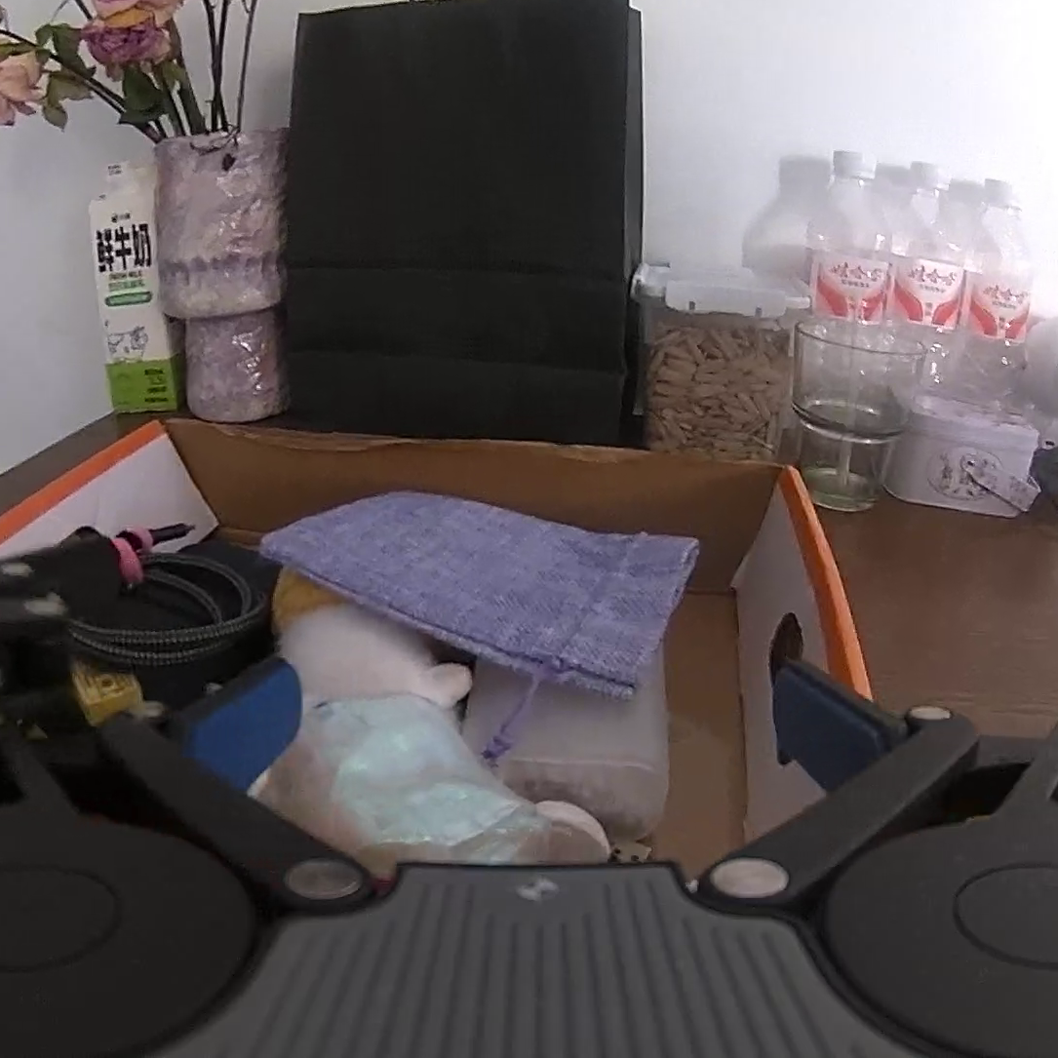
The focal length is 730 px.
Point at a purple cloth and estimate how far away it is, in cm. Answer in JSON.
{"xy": [524, 593], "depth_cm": 25.0}
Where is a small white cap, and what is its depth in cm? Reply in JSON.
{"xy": [848, 162], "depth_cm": 44.7}
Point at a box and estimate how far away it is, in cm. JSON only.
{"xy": [242, 483], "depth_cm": 36.8}
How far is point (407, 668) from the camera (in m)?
0.220
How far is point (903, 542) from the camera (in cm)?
39.5
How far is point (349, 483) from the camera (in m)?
0.353
